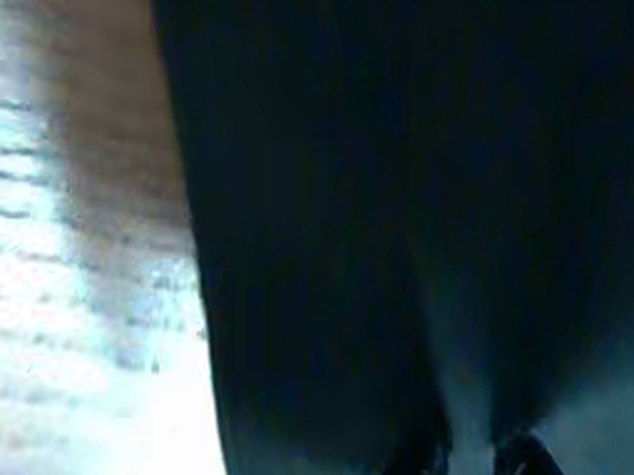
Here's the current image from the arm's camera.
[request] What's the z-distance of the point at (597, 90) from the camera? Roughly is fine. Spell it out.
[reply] nine centimetres
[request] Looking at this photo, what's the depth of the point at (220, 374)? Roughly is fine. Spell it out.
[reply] eleven centimetres
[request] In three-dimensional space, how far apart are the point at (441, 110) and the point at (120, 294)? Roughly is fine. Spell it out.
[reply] four centimetres
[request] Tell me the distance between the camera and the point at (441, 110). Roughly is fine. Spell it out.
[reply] nine centimetres
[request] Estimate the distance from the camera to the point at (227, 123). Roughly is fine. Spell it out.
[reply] nine centimetres
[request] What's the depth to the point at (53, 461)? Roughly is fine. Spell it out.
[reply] eleven centimetres
